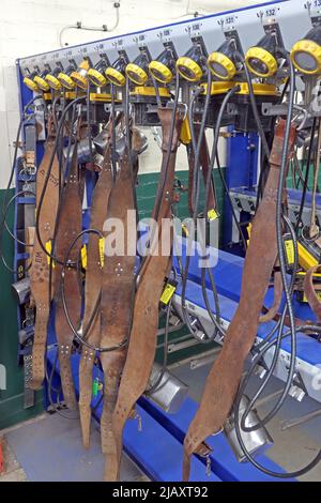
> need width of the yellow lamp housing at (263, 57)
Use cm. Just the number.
6.8
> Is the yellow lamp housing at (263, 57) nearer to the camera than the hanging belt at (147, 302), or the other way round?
yellow lamp housing
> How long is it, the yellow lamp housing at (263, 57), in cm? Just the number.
10.0
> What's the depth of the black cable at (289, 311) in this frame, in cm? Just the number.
140.6
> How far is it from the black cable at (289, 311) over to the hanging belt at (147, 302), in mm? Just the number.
513
